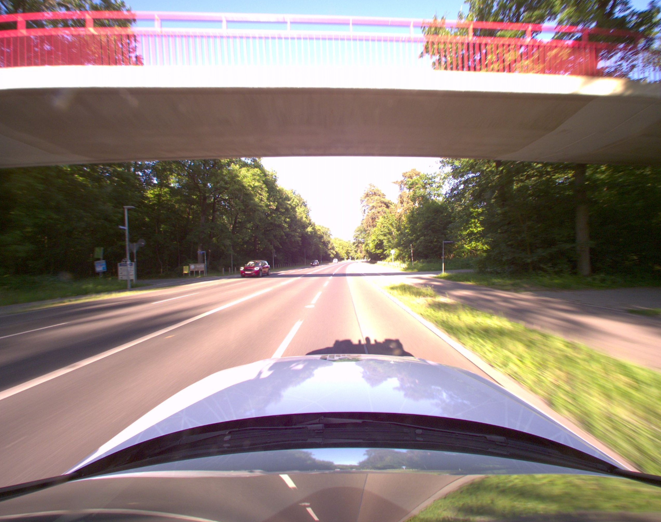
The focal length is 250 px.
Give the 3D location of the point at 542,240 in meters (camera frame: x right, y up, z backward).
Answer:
(12.58, 1.21, -14.62)

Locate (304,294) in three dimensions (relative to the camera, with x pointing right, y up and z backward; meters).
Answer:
(-1.17, -1.49, -11.59)

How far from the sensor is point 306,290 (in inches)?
513

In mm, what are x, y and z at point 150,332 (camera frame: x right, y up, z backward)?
(-3905, -1541, -5627)

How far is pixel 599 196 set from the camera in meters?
15.2

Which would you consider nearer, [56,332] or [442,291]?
[56,332]

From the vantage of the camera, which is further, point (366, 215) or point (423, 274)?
point (366, 215)

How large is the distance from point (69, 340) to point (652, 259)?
21.3m

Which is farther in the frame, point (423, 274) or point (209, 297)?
point (423, 274)

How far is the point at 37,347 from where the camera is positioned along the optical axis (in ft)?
15.6

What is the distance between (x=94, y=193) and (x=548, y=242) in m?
27.2

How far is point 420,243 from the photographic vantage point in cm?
3819

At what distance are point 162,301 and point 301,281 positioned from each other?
9.37 meters

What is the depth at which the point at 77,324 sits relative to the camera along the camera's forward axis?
20.9 feet

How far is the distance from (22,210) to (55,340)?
1727 cm

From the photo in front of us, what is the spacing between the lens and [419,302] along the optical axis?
8.68 meters

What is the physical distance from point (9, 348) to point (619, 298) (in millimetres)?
15447

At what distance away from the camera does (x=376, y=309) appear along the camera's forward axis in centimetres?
776

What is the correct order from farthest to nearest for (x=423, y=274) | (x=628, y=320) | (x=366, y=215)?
(x=366, y=215) > (x=423, y=274) > (x=628, y=320)

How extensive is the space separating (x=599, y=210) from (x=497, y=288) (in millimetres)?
8854

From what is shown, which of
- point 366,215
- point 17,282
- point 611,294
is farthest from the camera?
point 366,215

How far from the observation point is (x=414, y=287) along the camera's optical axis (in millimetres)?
12578

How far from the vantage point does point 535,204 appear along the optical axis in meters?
12.7
